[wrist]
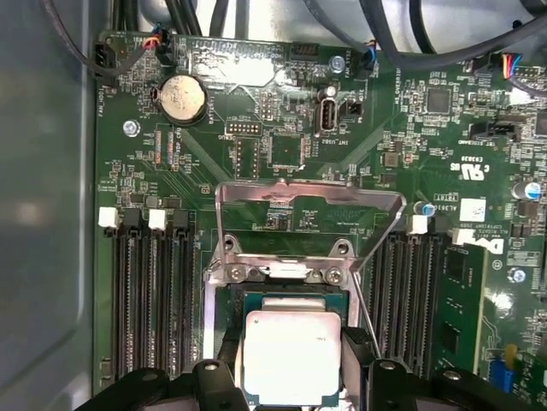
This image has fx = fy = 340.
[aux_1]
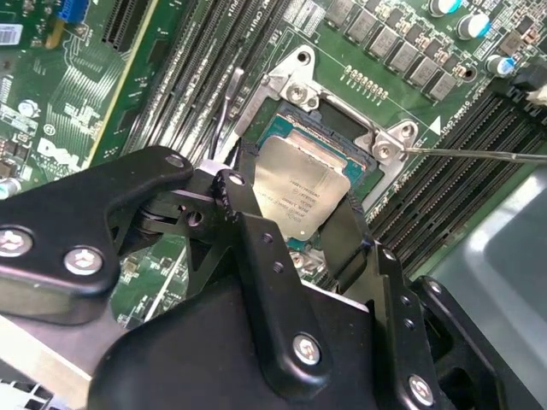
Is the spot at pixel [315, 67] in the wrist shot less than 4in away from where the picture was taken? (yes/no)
no
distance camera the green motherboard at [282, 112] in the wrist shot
6.4in
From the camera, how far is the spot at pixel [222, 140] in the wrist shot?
6.4in
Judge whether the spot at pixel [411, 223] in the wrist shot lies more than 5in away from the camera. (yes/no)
yes
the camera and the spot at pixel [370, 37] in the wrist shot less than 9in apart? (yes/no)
yes
